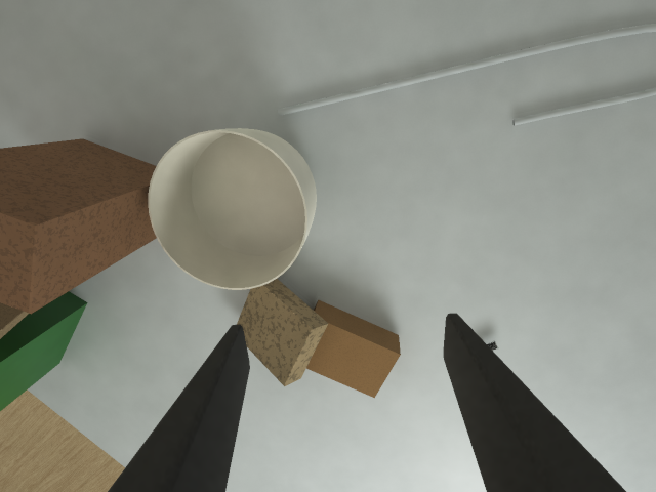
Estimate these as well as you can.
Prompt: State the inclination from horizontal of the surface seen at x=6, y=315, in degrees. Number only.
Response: 62

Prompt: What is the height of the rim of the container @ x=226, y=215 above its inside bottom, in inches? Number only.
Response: 2.4

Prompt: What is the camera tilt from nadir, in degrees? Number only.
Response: 21

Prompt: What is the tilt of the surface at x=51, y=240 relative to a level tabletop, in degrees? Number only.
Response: 90

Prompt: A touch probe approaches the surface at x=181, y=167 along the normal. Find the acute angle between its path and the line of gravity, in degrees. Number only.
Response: 87

